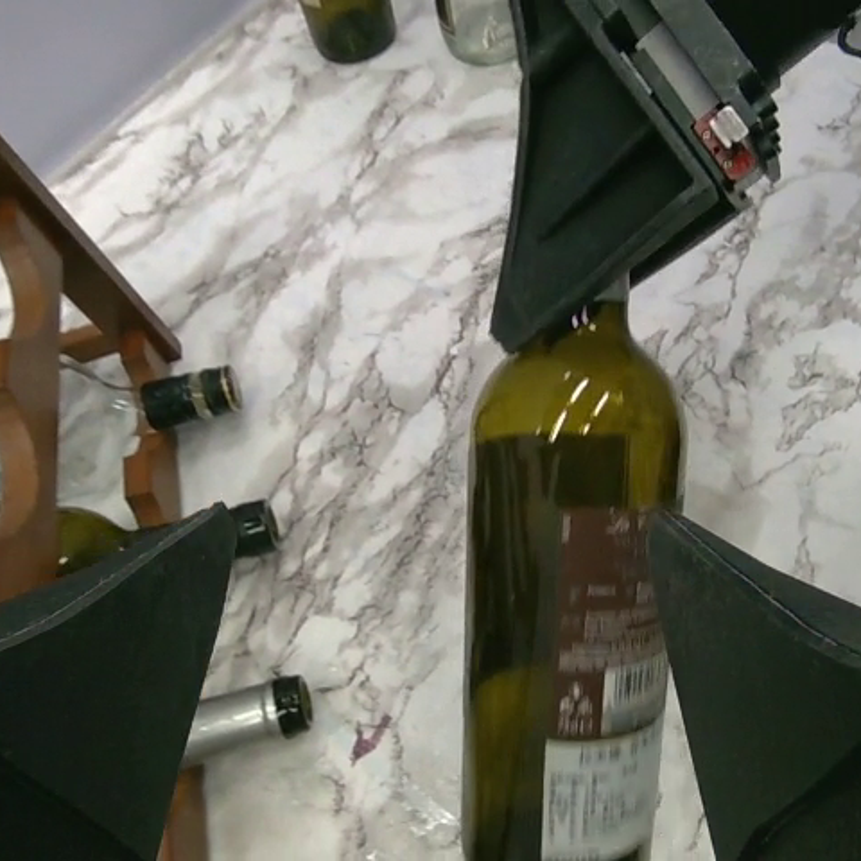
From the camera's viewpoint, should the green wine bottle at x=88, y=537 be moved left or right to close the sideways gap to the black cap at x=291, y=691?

Right.

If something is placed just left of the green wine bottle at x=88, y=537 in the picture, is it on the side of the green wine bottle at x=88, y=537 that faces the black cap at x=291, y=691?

No.

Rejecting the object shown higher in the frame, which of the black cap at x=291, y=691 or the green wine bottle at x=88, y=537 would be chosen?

The black cap.

